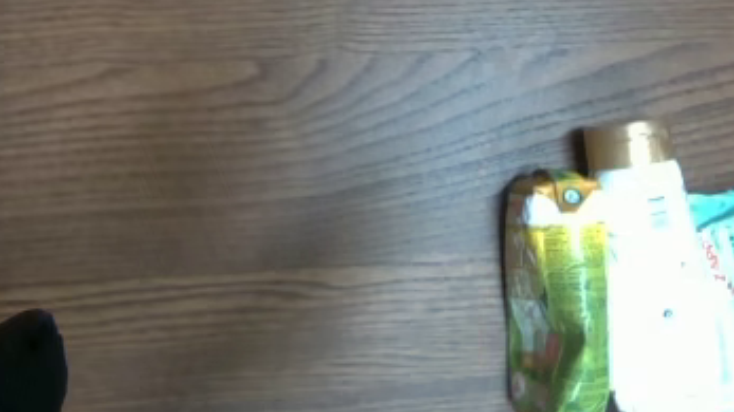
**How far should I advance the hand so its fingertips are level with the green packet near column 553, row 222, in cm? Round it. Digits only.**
23

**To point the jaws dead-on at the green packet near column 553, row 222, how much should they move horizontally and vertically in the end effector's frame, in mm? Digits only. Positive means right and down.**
+73, +141

